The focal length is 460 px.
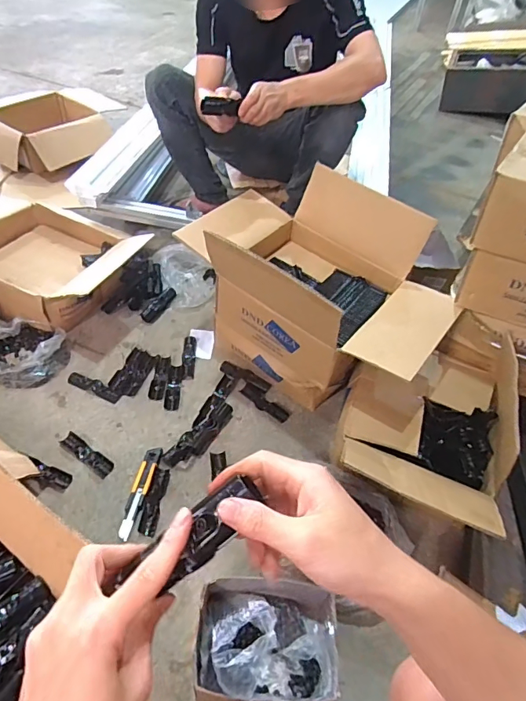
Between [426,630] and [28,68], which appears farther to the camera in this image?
[28,68]

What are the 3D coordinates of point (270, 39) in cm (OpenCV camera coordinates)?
(1.9, -81.0, 119.7)

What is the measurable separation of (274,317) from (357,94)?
0.596m

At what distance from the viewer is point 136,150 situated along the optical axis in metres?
1.384

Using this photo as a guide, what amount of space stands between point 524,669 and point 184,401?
2.708 feet

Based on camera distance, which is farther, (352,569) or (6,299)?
(6,299)

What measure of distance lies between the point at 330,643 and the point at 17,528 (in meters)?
0.479

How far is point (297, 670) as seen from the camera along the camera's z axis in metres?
0.708

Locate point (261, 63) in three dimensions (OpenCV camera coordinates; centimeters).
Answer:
(-0.5, -77.3, 123.6)

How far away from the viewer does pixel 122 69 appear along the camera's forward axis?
2346 mm

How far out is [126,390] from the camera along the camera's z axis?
1048 mm

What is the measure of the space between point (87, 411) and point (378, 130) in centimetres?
135.2

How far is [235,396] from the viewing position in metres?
1.060

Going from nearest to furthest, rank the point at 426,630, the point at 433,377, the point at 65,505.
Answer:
the point at 426,630
the point at 65,505
the point at 433,377

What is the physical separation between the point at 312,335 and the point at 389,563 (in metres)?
0.571

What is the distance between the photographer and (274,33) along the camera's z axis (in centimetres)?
118.7

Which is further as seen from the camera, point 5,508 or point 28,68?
point 28,68

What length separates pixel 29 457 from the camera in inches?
35.14

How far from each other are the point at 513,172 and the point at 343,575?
0.726 metres

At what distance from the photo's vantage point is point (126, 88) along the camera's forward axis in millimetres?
2216

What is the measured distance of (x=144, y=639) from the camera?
1.028 feet

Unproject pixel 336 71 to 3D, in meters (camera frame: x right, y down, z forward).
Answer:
(0.162, -0.615, 1.014)

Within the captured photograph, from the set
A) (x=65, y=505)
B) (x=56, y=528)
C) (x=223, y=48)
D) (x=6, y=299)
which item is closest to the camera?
(x=56, y=528)
